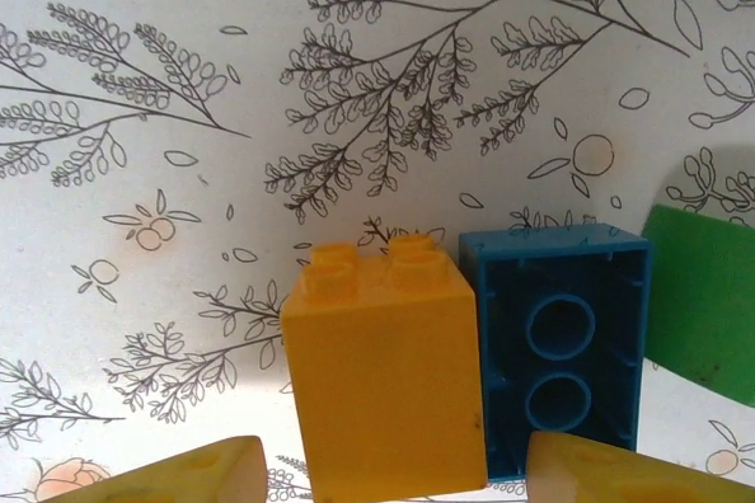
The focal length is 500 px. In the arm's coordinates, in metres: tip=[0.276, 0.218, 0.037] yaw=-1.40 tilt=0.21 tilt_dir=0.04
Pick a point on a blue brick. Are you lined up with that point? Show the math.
Blue brick: at (566, 353)
Going straight down, the gripper lands at: (397, 459)
Offset right in the image ≈ 0.032 m
Offset up in the image ≈ 0.019 m
Image right, in the arm's axes = (cos(yaw), sin(yaw)) = (cos(-1.40), sin(-1.40)) = (0.170, -0.985)
Image up, in the arm's axes = (-sin(yaw), cos(yaw)) = (0.985, 0.170)
Move = offset right × image right + offset up × image up = 0.032 × (0.170, -0.985) + 0.019 × (0.985, 0.170) = (0.024, -0.028) m
Target = tip + move = (0.276, 0.218) + (0.024, -0.028) = (0.300, 0.190) m
Length of the move = √(0.024² + (-0.028)²) = 0.037 m
Lined up (within 0.02 m)? 0.037 ≥ 0.02, so no
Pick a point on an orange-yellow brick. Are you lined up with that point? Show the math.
Orange-yellow brick: at (381, 372)
Going straight down, the gripper lands at: (397, 459)
Offset right in the image ≈ -0.003 m
Offset up in the image ≈ 0.021 m
Image right, in the arm's axes = (cos(yaw), sin(yaw)) = (cos(-1.40), sin(-1.40)) = (0.170, -0.985)
Image up, in the arm's axes = (-sin(yaw), cos(yaw)) = (0.985, 0.170)
Move = offset right × image right + offset up × image up = -0.003 × (0.170, -0.985) + 0.021 × (0.985, 0.170) = (0.020, 0.007) m
Target = tip + move = (0.276, 0.218) + (0.020, 0.007) = (0.296, 0.225) m
Length of the move = √(0.020² + 0.007²) = 0.021 m
Lined up (within 0.02 m)? 0.021 ≥ 0.02, so no
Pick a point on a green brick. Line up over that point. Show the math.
Green brick: at (725, 321)
Going straight down, the gripper lands at: (397, 459)
Offset right in the image ≈ 0.063 m
Offset up in the image ≈ 0.024 m
Image right, in the arm's axes = (cos(yaw), sin(yaw)) = (cos(-1.40), sin(-1.40)) = (0.170, -0.985)
Image up, in the arm's axes = (-sin(yaw), cos(yaw)) = (0.985, 0.170)
Move = offset right × image right + offset up × image up = 0.063 × (0.170, -0.985) + 0.024 × (0.985, 0.170) = (0.034, -0.058) m
Target = tip + move = (0.276, 0.218) + (0.034, -0.058) = (0.310, 0.160) m
Length of the move = √(0.034² + (-0.058)²) = 0.067 m
Lined up to begin with (within 0.02 m)? 0.067 ≥ 0.02, so no
